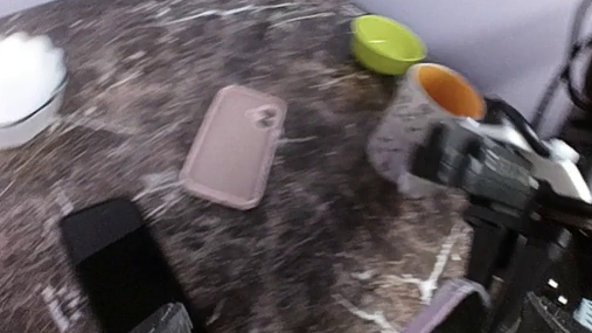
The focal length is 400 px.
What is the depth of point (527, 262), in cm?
16.8
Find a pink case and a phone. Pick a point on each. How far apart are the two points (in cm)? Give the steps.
Pink case: at (230, 159), depth ~ 38.8 cm
Phone: at (124, 270), depth ~ 26.1 cm
Offset across the image ~ 9.4 cm
Depth offset = 38.8 - 26.1 = 12.7 cm
Total distance = sqrt(offset across the image**2 + depth offset**2) = sqrt(9.4**2 + 12.7**2) = 15.8 cm
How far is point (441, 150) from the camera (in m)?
0.145
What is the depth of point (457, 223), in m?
0.445
